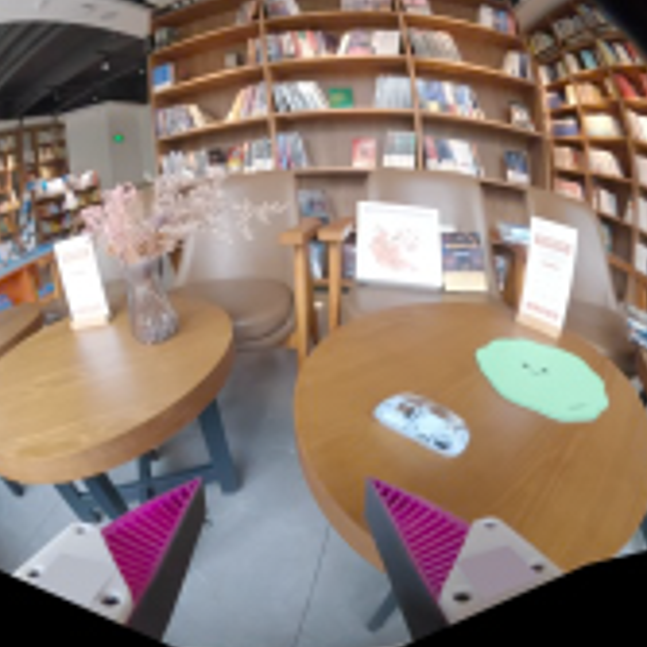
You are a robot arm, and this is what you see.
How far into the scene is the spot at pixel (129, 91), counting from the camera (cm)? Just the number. 429.0
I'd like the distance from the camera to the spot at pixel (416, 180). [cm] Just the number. 117.1
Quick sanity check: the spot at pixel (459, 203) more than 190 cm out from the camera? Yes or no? No.
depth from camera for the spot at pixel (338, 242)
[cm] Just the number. 99.7
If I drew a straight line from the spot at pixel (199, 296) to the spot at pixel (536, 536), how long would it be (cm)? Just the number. 111.0
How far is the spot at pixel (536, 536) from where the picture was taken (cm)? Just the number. 21.5
